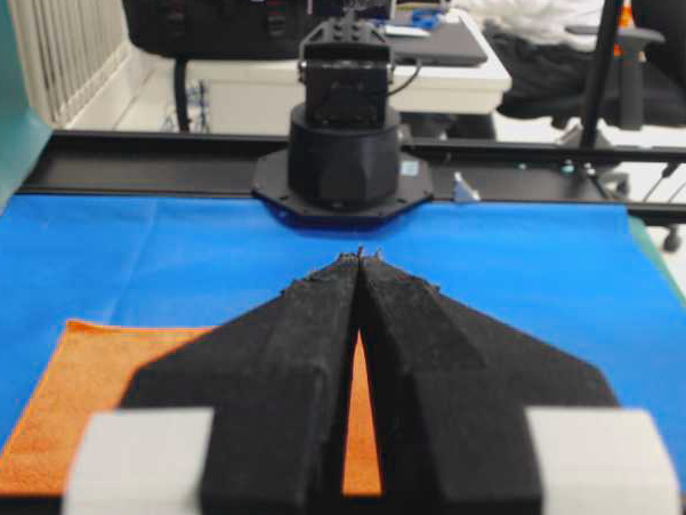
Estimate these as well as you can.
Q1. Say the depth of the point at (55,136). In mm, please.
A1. Looks like 927 millimetres.

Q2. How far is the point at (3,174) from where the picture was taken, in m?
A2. 0.804 metres.

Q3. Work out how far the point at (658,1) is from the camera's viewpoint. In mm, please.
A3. That's 2065 millimetres.

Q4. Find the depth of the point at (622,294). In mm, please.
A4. Around 675 millimetres.

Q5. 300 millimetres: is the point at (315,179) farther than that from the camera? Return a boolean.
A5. true

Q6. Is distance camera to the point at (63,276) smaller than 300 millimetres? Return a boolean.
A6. false

